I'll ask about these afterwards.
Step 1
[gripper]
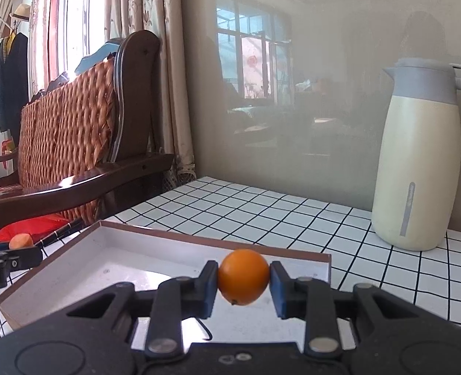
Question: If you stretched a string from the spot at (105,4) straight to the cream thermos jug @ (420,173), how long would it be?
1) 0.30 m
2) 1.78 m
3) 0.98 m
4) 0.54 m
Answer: 3

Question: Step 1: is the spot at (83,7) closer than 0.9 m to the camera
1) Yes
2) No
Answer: 2

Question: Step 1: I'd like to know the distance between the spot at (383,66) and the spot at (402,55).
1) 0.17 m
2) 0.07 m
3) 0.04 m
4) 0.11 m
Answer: 3

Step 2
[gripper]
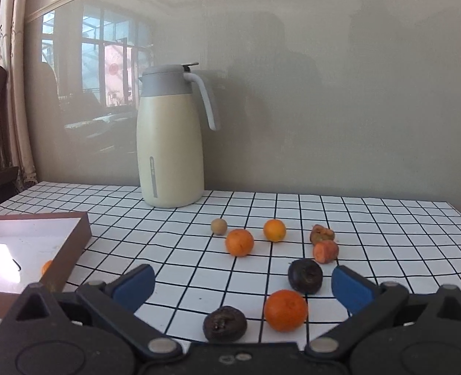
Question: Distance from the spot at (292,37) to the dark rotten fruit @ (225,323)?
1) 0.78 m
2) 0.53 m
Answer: 2

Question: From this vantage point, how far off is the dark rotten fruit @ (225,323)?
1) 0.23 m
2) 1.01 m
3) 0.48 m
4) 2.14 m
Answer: 1

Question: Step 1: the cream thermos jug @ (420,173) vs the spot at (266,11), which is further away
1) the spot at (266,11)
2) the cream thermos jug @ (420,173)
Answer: 1

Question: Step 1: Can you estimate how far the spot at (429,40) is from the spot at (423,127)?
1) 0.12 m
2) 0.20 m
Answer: 2

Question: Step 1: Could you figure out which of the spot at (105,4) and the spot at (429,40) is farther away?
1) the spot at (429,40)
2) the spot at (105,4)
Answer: 2

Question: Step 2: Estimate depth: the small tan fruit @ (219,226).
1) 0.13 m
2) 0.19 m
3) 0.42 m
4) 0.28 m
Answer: 3

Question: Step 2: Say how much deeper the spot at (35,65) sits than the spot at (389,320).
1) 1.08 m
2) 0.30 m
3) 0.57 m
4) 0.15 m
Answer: 3

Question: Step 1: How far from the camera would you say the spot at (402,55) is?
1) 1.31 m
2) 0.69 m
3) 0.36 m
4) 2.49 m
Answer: 3

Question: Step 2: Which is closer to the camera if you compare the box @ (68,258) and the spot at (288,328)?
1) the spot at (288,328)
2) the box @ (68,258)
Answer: 1

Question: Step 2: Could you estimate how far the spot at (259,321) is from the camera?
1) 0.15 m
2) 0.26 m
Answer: 2

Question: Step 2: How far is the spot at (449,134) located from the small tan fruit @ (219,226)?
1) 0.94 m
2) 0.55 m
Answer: 2

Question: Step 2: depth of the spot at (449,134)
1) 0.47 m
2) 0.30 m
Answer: 1

